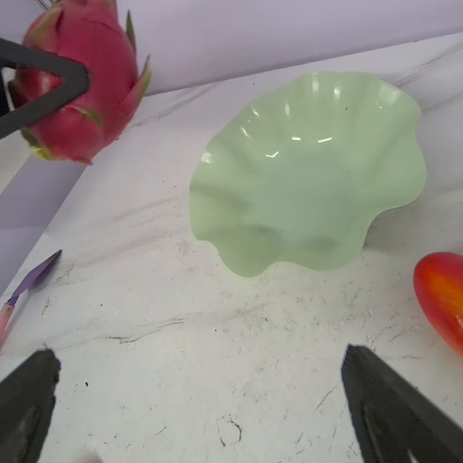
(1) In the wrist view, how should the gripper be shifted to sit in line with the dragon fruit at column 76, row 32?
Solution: Left 0.076 m, then up 0.083 m.
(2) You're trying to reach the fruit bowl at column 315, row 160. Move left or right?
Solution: Right.
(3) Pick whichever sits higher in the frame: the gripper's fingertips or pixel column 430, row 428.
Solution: The gripper's fingertips.
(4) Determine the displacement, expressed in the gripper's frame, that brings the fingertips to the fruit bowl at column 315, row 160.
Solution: Right 0.141 m, then down 0.045 m, then forward 0.266 m.
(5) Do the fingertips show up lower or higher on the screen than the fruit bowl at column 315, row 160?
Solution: Lower.
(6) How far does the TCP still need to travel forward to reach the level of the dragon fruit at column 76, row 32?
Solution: 0.160 m.
